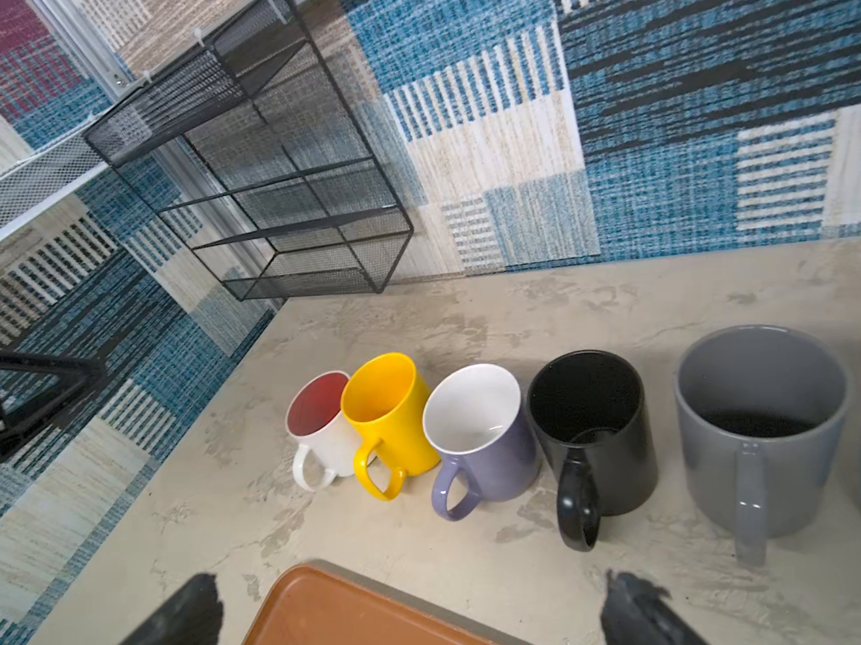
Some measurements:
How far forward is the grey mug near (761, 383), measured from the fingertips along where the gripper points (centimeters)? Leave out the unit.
18.7
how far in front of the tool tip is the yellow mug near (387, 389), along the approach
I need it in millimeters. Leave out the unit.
333
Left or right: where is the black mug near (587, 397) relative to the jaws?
right
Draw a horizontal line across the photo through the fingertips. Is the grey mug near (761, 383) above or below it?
above
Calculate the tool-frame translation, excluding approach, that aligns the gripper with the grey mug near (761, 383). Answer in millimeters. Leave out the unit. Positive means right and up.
(234, -61)
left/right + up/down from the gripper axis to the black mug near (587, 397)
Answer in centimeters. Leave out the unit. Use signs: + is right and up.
(15.0, -11.0)
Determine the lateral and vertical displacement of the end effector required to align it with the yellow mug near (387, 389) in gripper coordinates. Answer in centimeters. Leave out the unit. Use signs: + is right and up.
(-2.2, -15.1)
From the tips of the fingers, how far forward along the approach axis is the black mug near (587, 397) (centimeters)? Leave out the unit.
25.1
